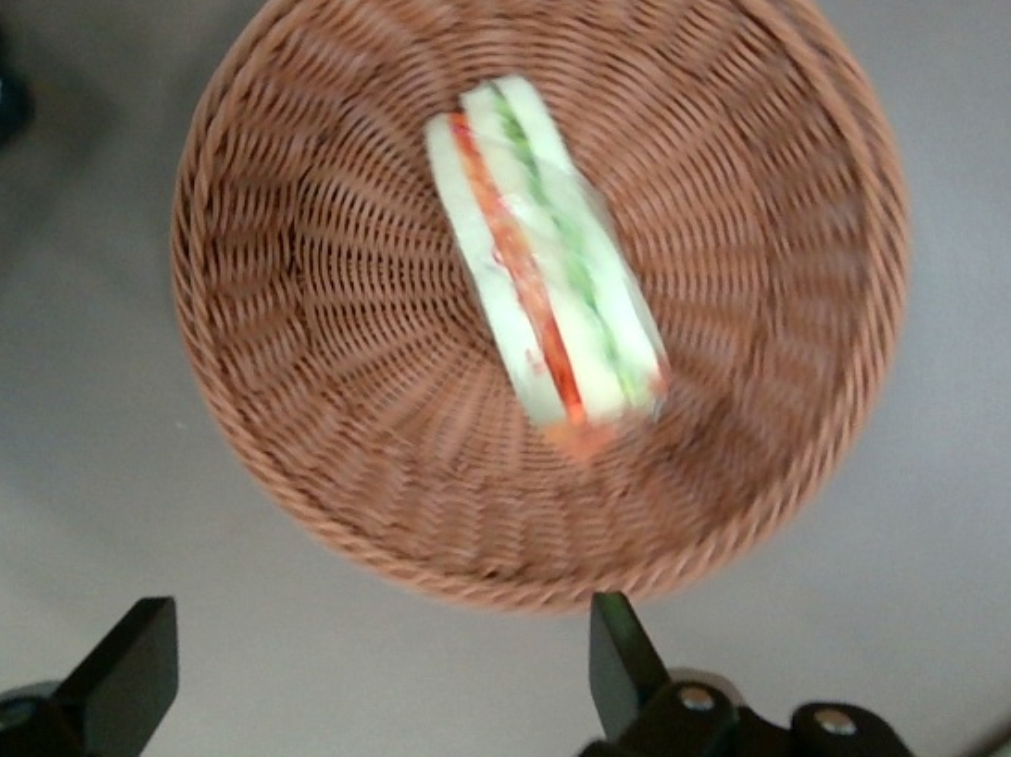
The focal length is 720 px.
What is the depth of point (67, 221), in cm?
35.6
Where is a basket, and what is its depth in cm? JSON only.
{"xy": [304, 332], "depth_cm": 34.3}
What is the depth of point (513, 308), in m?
0.237
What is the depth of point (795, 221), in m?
0.300
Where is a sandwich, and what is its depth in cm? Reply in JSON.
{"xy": [543, 260], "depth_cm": 23.8}
